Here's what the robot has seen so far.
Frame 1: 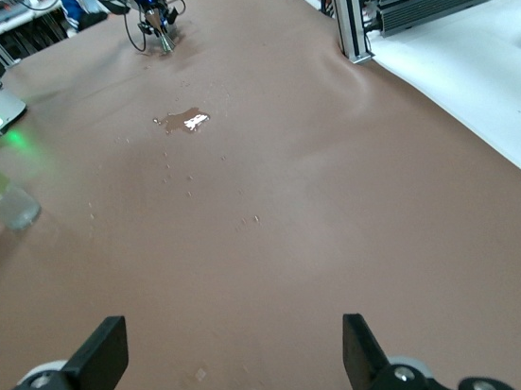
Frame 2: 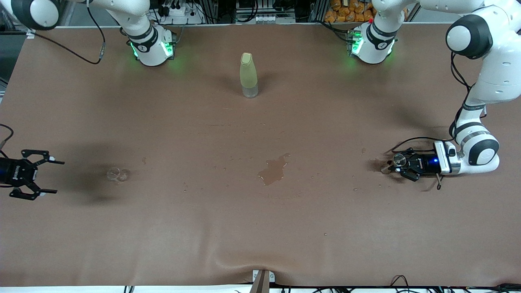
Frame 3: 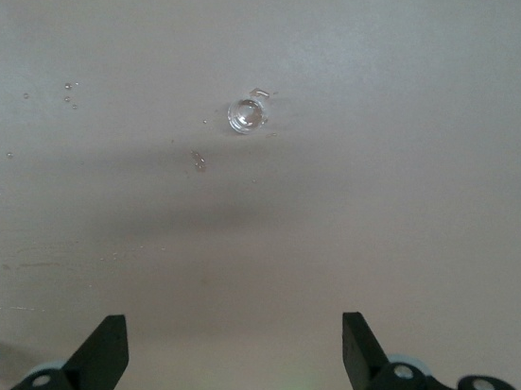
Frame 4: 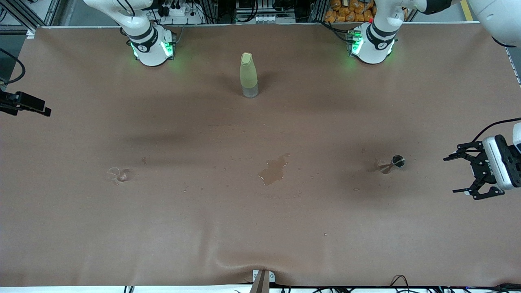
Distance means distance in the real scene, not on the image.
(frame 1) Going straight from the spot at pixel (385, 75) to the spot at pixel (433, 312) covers 0.466 m.
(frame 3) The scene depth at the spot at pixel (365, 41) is 0.515 m.
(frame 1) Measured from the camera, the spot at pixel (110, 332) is 0.133 m away.
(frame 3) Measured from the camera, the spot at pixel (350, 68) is 0.526 m away.
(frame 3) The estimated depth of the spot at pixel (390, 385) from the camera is 0.101 m.
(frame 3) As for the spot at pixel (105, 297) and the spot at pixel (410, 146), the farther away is the spot at pixel (105, 297).
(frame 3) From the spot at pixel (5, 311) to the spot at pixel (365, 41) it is 0.756 m.
